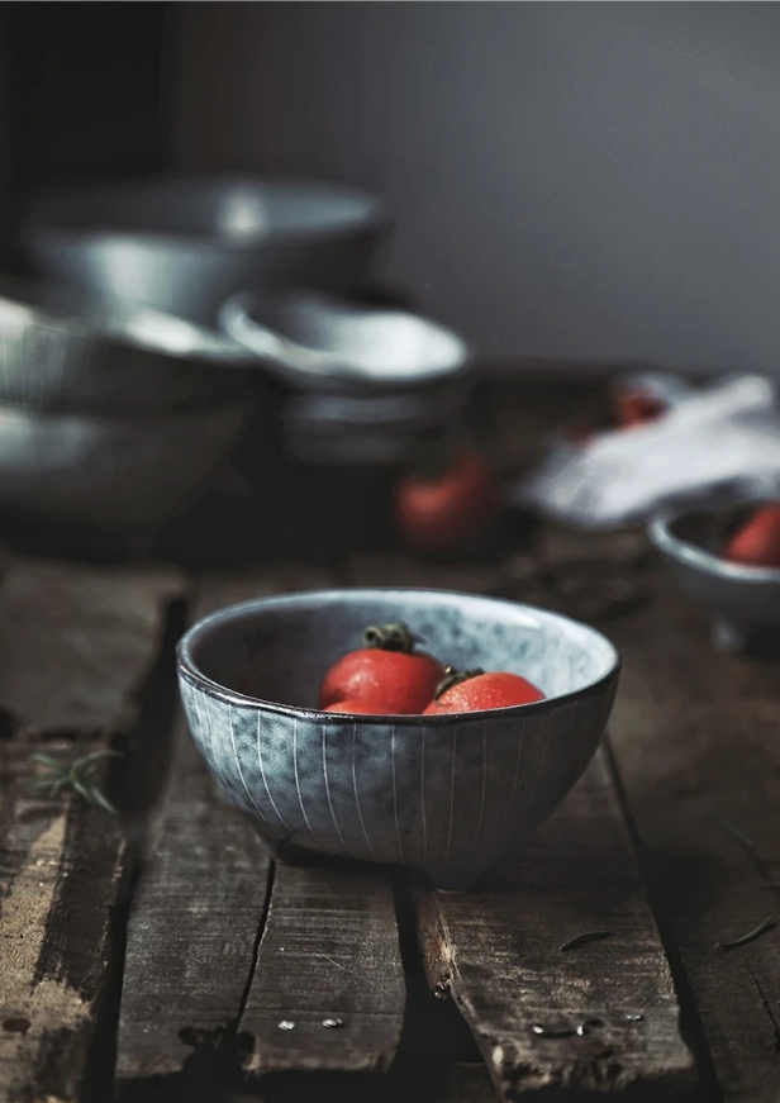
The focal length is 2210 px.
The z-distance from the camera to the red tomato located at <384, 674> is 71 centimeters.
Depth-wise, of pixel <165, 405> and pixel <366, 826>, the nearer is pixel <366, 826>.
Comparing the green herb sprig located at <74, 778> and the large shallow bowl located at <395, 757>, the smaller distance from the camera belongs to the large shallow bowl.
